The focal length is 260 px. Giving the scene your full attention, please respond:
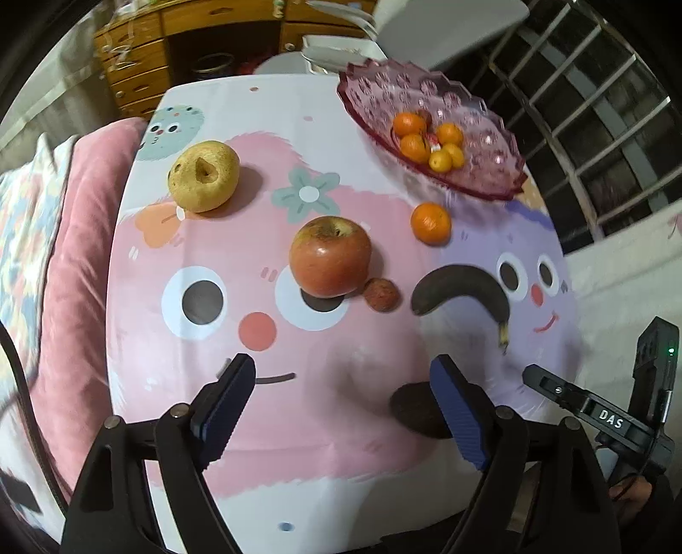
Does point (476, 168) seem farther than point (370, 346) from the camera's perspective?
Yes

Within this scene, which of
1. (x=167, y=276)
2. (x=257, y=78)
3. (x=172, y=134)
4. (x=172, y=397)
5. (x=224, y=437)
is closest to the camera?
(x=224, y=437)

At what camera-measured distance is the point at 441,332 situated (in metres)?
0.251

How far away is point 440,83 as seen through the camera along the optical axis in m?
0.301

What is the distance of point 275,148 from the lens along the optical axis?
0.268m

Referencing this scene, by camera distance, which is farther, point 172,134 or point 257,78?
point 257,78

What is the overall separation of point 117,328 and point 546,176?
0.807 metres

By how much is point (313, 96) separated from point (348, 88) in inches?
3.53

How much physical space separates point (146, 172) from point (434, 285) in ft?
1.145

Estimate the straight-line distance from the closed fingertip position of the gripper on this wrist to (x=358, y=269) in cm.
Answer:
8.6

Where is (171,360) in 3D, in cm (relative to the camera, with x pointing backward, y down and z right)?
(-19.3, 6.3, -14.9)

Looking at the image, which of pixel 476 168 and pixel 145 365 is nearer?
pixel 145 365

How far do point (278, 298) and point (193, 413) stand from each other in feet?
0.526

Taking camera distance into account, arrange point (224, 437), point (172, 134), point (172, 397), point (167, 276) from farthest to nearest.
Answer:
point (172, 134), point (167, 276), point (172, 397), point (224, 437)

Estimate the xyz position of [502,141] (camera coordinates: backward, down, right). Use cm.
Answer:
(-29.3, -22.2, 24.5)

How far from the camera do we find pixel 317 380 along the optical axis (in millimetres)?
217

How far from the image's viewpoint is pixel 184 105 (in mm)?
263

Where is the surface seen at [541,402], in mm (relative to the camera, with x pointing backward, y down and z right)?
(-260, 159, 280)

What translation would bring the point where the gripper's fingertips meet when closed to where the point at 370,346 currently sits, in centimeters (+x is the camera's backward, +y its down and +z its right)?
(-10.3, 1.7, 2.8)

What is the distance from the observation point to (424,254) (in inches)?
10.64

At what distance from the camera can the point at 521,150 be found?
1.597ft

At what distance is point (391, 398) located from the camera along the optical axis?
0.733ft

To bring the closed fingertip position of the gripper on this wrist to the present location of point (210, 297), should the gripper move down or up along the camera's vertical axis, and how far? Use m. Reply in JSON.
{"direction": "up", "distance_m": 0.028}

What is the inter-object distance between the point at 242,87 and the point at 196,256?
282mm

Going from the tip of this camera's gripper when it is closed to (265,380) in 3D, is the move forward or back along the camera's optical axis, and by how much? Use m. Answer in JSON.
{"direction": "forward", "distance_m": 0.077}

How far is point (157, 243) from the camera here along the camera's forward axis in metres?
0.214

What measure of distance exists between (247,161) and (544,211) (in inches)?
19.16
